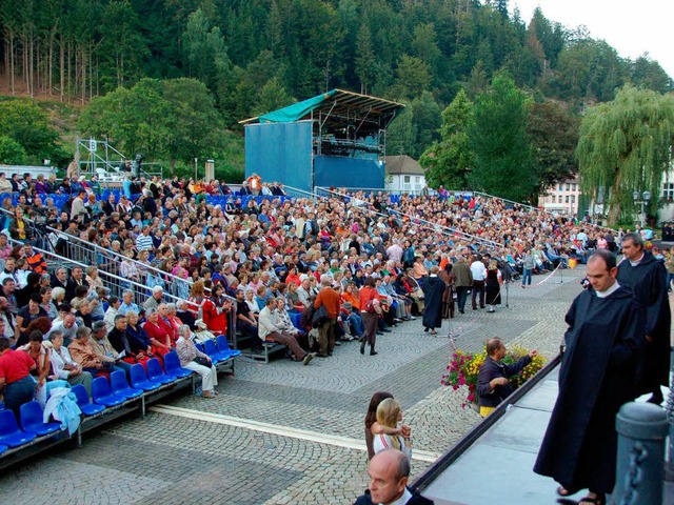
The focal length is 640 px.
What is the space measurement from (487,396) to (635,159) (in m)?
35.3

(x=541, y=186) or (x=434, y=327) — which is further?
(x=541, y=186)

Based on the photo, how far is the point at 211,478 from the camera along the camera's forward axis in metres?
7.46

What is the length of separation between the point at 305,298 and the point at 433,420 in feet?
19.7

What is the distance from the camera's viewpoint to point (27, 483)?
24.1 ft

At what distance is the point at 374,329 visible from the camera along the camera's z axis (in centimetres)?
1363

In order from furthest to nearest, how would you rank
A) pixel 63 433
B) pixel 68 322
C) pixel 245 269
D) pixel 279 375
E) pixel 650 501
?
pixel 245 269, pixel 279 375, pixel 68 322, pixel 63 433, pixel 650 501

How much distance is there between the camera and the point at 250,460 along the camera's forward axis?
8016 millimetres

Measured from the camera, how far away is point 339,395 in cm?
1073

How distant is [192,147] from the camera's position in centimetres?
5969

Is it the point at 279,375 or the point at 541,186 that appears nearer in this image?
the point at 279,375

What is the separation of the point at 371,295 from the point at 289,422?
5150 millimetres

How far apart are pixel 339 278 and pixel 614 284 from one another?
12.0 meters

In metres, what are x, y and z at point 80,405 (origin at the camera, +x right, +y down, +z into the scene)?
(-3.40, 2.03, 8.52)

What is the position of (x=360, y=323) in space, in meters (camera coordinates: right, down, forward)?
(0.57, 1.72, 15.55)

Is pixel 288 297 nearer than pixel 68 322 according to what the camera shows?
No

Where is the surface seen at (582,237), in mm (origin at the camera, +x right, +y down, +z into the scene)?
(13151, -817, 34406)

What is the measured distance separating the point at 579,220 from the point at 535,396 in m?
43.7

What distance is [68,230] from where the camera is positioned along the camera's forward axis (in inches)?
580

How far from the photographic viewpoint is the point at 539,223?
1453 inches

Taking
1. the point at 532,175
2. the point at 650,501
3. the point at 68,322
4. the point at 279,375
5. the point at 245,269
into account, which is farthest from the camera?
the point at 532,175

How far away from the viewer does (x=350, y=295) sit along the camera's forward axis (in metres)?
15.9

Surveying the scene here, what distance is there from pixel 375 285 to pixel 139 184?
915 cm
